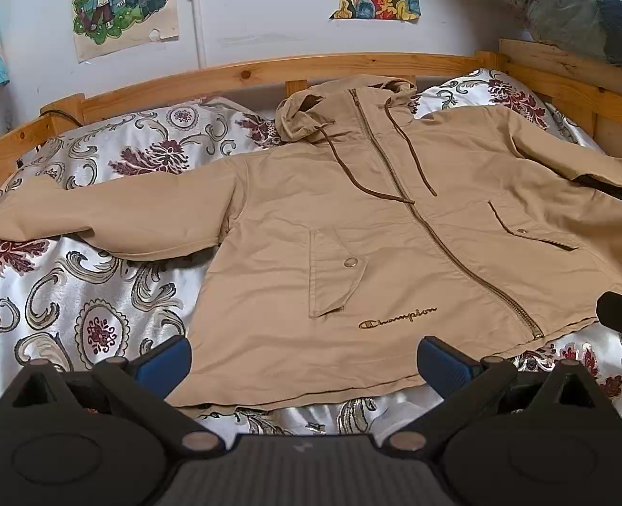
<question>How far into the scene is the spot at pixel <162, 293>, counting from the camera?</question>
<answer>Looks like 37.4 cm.</answer>
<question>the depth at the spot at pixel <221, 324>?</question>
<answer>About 30.7 cm from the camera.</answer>
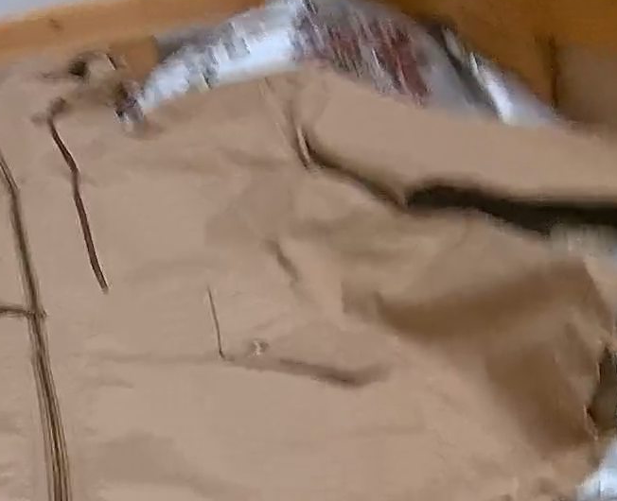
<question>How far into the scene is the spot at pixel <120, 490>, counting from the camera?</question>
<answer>Looks like 27.0 cm.</answer>
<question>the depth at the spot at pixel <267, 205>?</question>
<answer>About 50.4 cm from the camera.</answer>
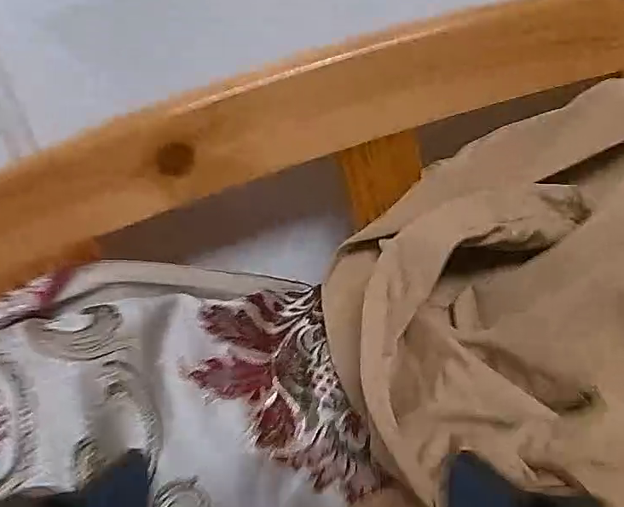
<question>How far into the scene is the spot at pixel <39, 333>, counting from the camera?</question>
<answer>Looks like 31.8 cm.</answer>
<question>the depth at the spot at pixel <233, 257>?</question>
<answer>About 38.9 cm from the camera.</answer>
